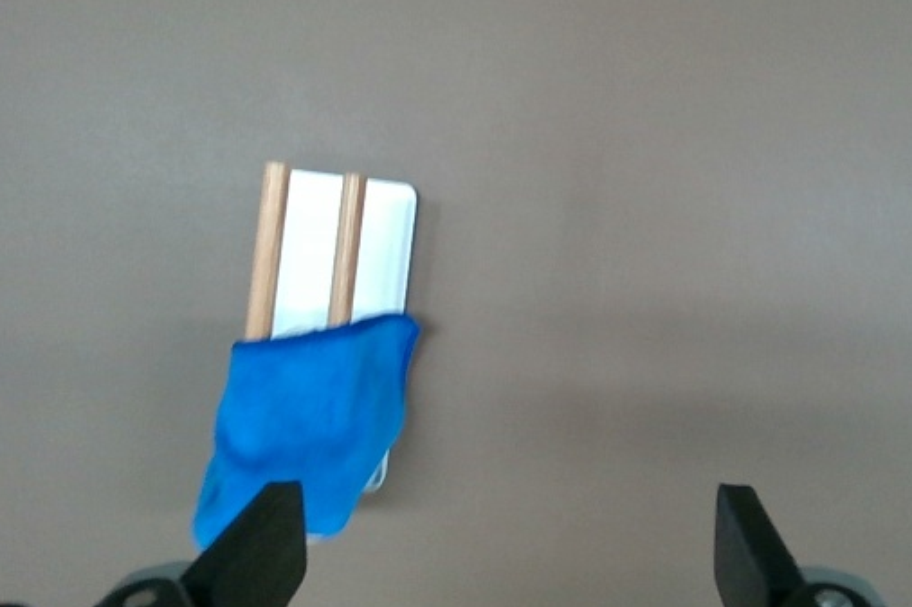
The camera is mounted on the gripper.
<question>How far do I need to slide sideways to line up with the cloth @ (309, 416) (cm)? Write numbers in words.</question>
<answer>Left: fifteen centimetres.</answer>
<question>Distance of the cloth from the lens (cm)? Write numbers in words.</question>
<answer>Forty-five centimetres.</answer>
